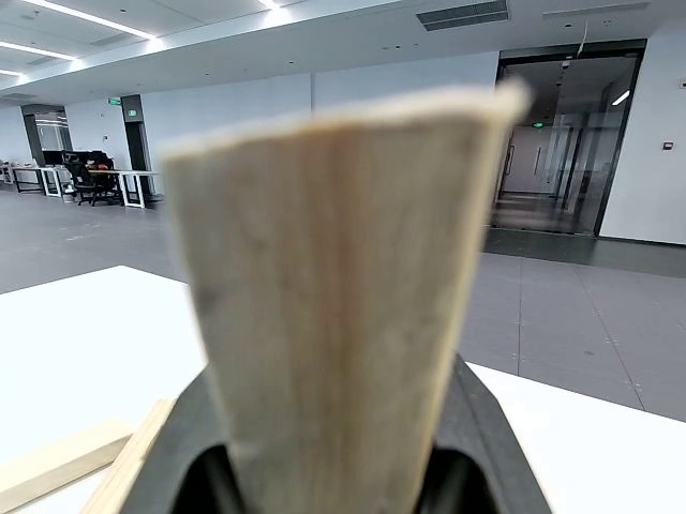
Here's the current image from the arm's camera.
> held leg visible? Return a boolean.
true
